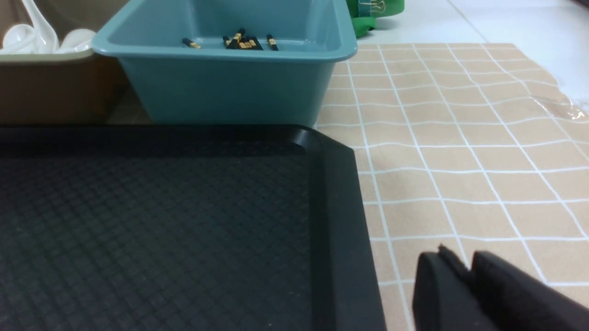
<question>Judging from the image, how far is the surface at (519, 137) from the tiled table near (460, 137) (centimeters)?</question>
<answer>approx. 5.4 cm</answer>
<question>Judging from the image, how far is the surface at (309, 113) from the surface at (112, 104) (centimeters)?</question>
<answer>approx. 21.6 cm</answer>
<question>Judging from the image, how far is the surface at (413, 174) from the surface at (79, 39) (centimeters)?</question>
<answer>approx. 46.6 cm</answer>
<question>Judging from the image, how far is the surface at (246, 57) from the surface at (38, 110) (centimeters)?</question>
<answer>approx. 21.9 cm</answer>
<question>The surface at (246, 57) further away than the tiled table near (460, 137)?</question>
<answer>nope</answer>
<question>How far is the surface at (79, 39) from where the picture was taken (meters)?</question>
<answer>approx. 0.549 m</answer>
